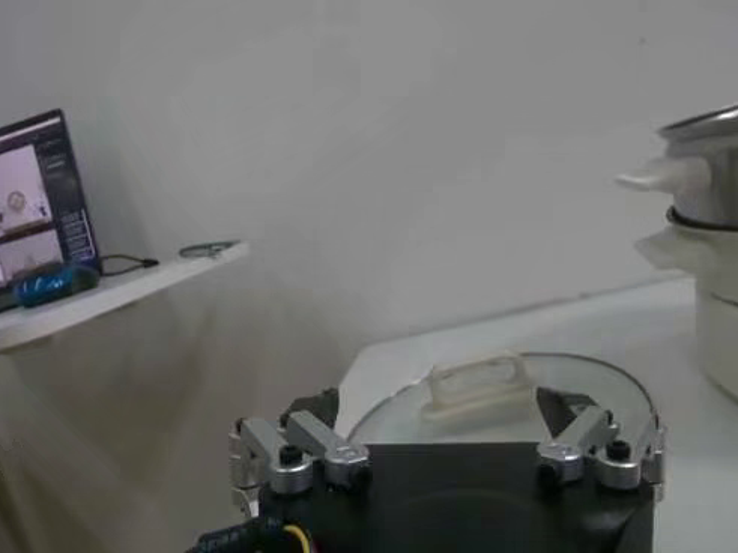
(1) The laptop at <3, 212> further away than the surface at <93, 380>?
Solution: No
